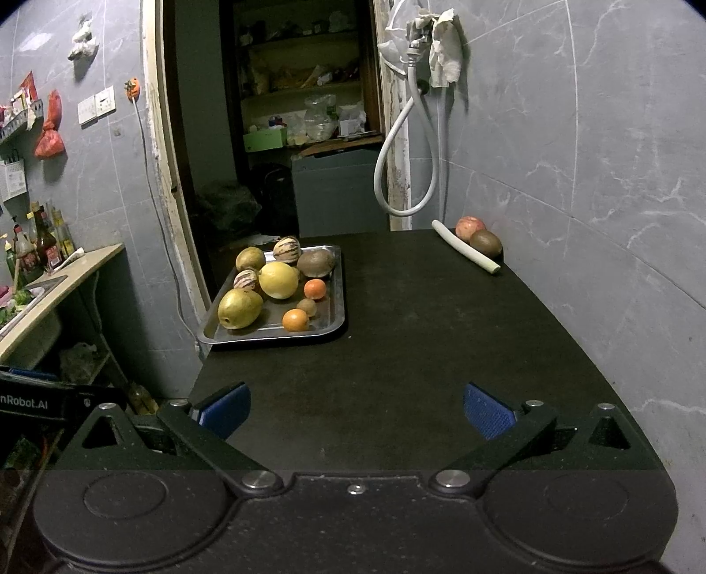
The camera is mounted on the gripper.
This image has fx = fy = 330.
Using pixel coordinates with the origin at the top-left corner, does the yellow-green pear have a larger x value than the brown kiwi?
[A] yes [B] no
B
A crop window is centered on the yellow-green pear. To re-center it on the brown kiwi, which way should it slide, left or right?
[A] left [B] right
B
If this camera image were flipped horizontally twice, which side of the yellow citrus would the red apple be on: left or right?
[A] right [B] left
A
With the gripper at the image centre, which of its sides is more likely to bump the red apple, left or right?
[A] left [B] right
B
